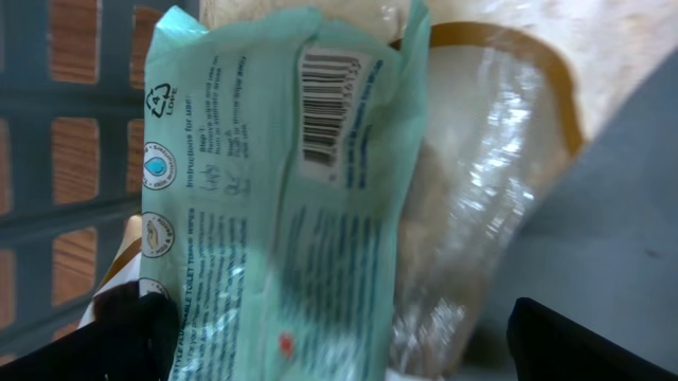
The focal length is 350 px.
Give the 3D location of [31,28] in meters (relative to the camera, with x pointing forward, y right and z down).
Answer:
(0.083, -0.075, -0.040)

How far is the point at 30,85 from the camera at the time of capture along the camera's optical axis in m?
0.086

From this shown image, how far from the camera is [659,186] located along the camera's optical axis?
0.334ft

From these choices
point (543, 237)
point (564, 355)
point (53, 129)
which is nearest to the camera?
point (564, 355)

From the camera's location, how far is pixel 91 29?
94 millimetres

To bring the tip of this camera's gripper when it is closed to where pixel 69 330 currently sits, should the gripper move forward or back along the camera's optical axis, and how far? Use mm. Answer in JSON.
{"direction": "forward", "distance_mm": 21}

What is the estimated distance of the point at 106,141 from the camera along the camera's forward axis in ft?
0.350

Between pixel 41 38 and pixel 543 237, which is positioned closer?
pixel 41 38

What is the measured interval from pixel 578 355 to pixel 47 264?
0.141 m

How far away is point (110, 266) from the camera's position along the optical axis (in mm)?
120

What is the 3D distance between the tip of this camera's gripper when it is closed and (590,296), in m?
0.086

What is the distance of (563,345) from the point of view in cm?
7.3

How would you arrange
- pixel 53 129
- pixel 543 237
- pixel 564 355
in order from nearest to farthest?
pixel 564 355, pixel 53 129, pixel 543 237

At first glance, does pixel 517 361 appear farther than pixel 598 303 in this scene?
No

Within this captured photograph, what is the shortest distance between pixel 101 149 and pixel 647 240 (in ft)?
0.563

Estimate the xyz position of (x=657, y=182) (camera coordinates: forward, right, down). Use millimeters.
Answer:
(102, 95, -3)

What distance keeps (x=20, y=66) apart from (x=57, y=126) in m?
0.017

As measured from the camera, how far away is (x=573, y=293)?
0.115 meters

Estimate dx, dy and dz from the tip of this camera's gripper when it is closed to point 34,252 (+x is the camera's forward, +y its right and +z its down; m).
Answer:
(0.003, -0.087, -0.016)

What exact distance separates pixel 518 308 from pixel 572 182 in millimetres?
46

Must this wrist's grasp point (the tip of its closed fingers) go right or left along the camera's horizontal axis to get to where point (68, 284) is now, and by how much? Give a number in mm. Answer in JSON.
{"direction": "left", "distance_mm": 87}

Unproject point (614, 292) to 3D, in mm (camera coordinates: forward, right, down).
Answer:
(110, 89, 33)

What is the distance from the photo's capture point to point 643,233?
105 mm

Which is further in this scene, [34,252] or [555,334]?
[34,252]

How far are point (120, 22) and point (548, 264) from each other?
15.5 centimetres

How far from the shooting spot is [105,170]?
0.359 ft
